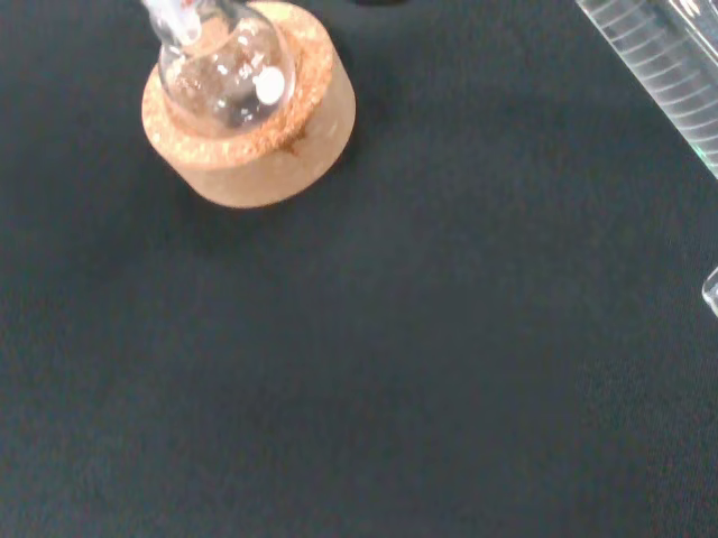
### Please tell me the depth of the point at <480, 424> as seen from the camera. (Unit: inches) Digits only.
8.3

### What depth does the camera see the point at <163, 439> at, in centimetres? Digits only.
23.8

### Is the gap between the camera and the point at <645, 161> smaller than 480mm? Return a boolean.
true

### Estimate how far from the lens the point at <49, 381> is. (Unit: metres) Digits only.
0.261

